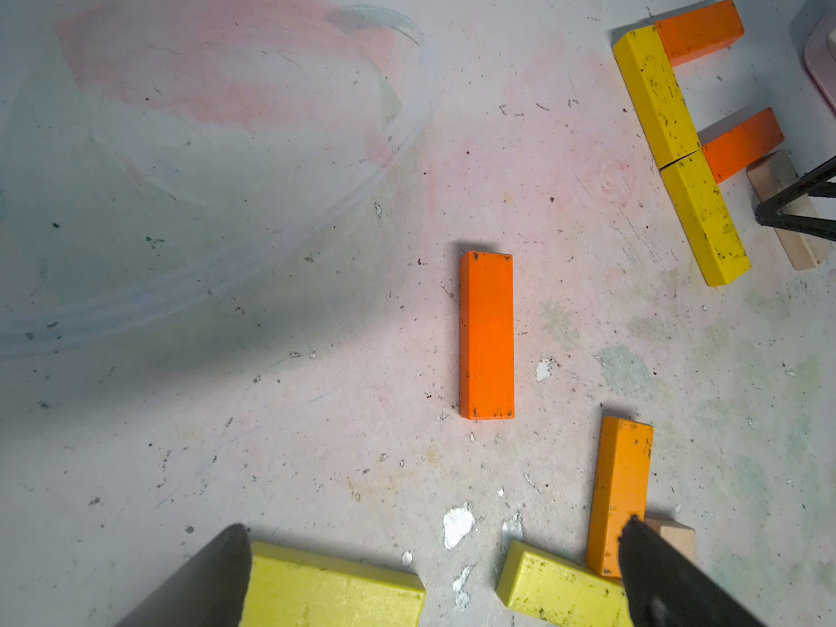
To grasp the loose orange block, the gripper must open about 0.031 m.
